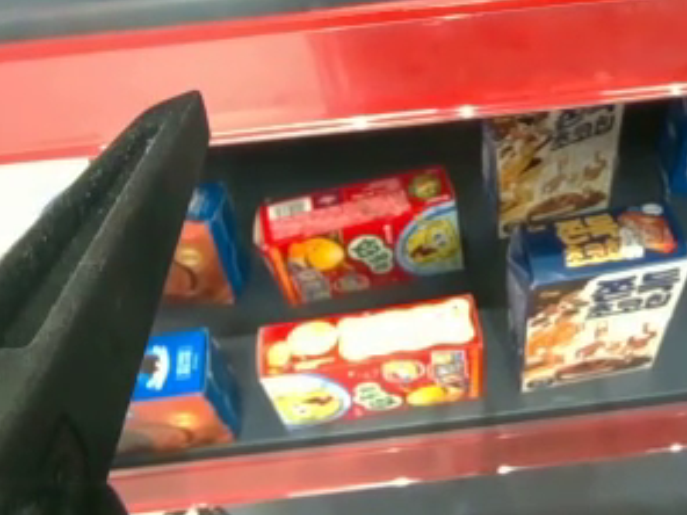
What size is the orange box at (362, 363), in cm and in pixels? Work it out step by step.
Physical size ≈ 15.4 cm
Edges: (261, 380), (481, 345)
Size in the image = √((481 - 261)² + (380 - 345)²) = 223 px
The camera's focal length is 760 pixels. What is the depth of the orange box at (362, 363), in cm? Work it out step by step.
Depth = focal length · physical size / size in the image = 760 · 15.4 / 223 = 52.5 cm
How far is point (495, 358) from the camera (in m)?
0.597
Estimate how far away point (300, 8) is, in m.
0.246
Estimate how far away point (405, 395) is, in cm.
56.3
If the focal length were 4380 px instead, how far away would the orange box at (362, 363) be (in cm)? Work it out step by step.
Depth = focal length · physical size / size in the image = 4380 · 15.4 / 223 = 302.5 cm
